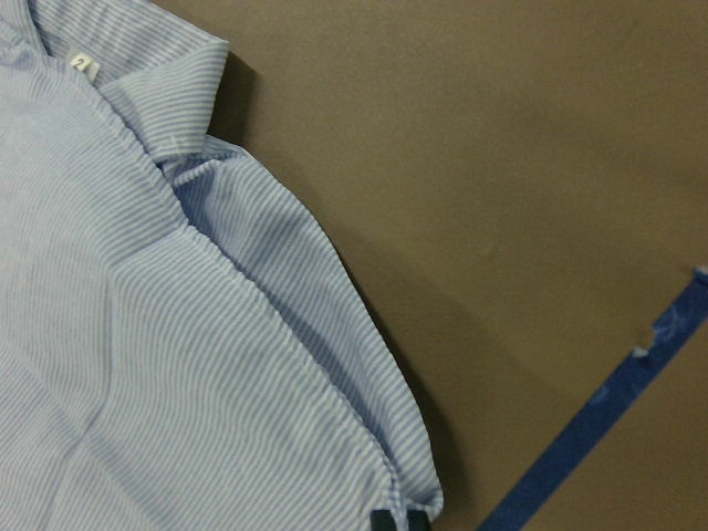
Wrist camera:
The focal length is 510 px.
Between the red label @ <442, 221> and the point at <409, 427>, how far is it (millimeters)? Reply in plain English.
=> I don't see any red label in this image.
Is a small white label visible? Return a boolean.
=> true
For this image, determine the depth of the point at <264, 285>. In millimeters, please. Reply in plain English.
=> The camera is separated from the point at <264, 285> by 196 millimetres.
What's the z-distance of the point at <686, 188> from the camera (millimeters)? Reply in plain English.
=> In camera coordinates, the point at <686, 188> has a depth of 157 millimetres.
